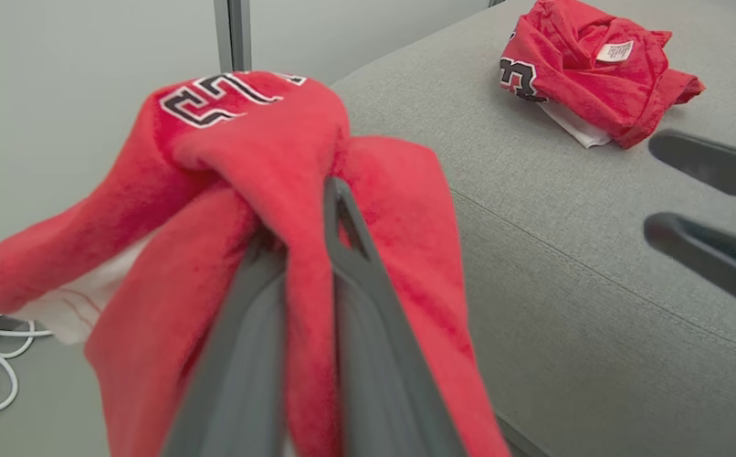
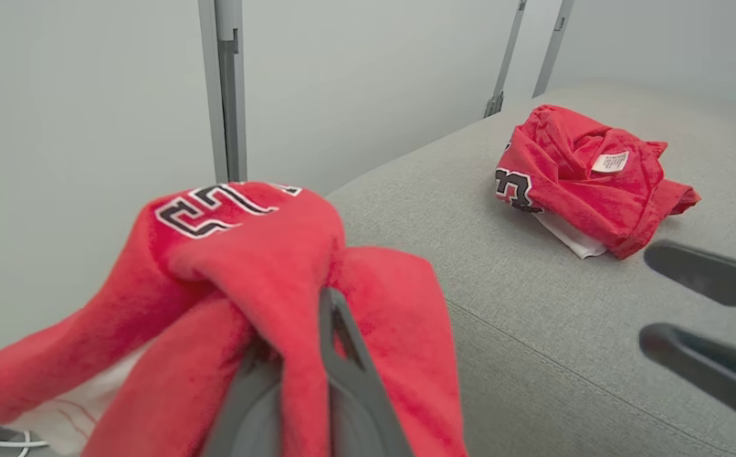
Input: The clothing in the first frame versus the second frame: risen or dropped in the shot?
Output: risen
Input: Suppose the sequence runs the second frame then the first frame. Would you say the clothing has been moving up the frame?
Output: yes
